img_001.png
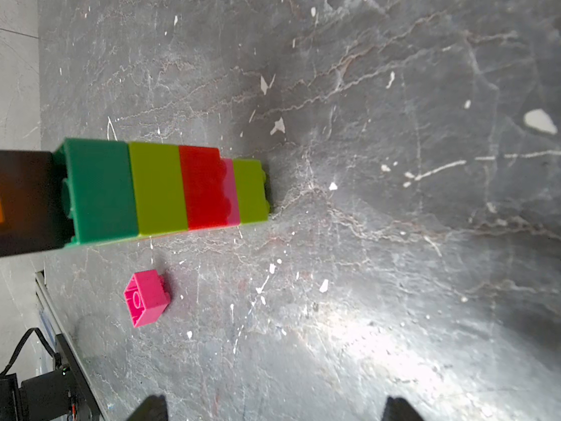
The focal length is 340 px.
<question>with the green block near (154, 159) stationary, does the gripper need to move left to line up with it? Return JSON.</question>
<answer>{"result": true}</answer>
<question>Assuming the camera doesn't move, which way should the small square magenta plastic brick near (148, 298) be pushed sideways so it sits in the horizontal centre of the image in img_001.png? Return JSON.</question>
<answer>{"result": "right"}</answer>
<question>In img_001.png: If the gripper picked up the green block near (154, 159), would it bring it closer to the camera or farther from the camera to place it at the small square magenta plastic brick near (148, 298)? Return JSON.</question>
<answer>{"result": "farther"}</answer>
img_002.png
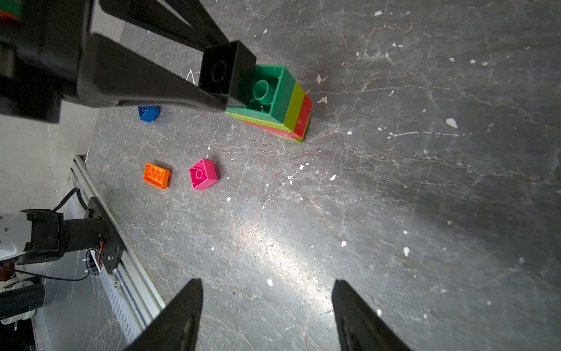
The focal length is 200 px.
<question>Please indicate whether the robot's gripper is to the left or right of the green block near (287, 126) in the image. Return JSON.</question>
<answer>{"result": "left"}</answer>
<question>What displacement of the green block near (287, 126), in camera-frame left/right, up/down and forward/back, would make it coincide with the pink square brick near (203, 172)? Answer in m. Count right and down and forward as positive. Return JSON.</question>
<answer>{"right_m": -0.108, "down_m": 0.034, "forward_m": 0.112}</answer>
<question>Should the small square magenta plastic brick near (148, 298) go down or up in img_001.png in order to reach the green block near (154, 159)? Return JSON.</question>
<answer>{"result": "up"}</answer>
